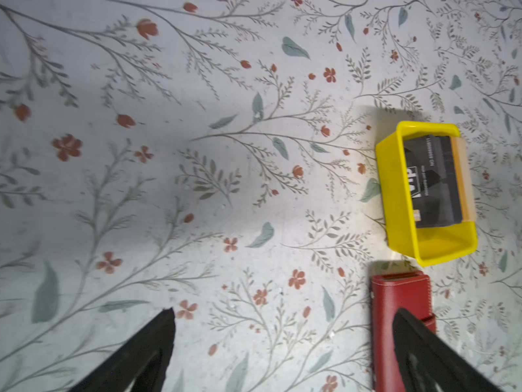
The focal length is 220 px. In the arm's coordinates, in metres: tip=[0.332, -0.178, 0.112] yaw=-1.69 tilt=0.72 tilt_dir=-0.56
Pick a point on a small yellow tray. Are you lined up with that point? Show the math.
Small yellow tray: at (436, 245)
Going straight down, the gripper lands at: (242, 280)
Gap right in the picture ≈ 0.199 m
Gap up in the picture ≈ 0.023 m
Picture right, in the arm's axes = (cos(yaw), sin(yaw)) = (cos(-1.69), sin(-1.69)) = (-0.119, -0.993)
Picture up, in the arm's axes = (-sin(yaw), cos(yaw)) = (0.993, -0.119)
Move = gap right · picture right + gap up · picture up = 0.199 · (-0.119, -0.993) + 0.023 · (0.993, -0.119) = (-0.001, -0.200) m
Goal = tip + move = (0.332, -0.178) + (-0.001, -0.200) = (0.331, -0.378) m
Distance to move = √((-0.001)² + (-0.200)²) = 0.200 m
Lined up (within 0.02 m)? 0.200 ≥ 0.02, so no
